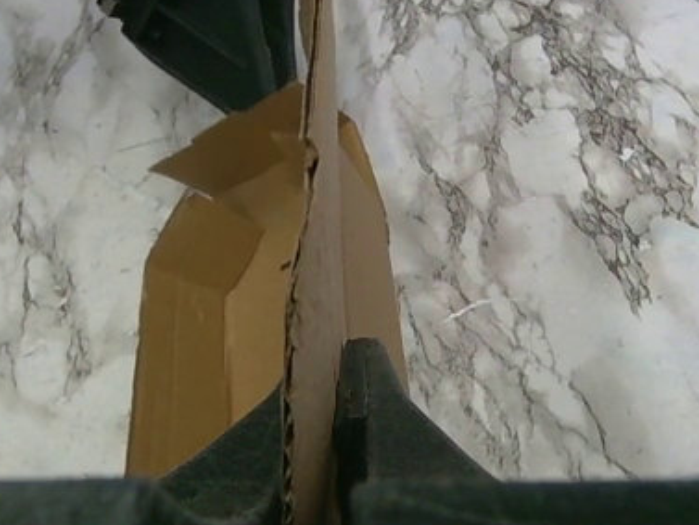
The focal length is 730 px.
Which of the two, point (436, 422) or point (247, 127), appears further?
point (247, 127)

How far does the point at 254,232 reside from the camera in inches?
14.16

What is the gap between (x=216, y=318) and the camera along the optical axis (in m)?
0.34

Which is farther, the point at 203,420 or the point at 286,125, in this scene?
the point at 286,125

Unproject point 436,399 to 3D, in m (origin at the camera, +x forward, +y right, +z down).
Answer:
(0.319, 0.038, 0.060)

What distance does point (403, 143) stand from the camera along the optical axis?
0.40m

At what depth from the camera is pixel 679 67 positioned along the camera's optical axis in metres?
0.39

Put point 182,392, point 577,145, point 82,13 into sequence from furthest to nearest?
point 82,13, point 577,145, point 182,392

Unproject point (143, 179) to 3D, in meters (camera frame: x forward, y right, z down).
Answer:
(0.412, -0.115, -0.047)

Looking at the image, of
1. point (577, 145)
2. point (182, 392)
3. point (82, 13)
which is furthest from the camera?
point (82, 13)

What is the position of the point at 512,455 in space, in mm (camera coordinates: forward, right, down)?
(302, 68, 80)

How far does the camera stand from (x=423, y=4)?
451mm

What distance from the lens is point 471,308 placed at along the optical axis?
1.112ft

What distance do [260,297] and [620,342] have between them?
0.17 m

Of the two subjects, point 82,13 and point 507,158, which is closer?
point 507,158

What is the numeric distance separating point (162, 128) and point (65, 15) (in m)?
0.14

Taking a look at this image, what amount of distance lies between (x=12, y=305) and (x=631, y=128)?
335 millimetres

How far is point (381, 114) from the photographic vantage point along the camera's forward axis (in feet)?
1.34

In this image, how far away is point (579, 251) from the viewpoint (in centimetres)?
34.5

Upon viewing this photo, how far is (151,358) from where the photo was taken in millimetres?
300

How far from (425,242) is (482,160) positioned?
57 mm

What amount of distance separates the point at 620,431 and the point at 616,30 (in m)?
0.24

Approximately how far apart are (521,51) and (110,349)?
0.28 meters
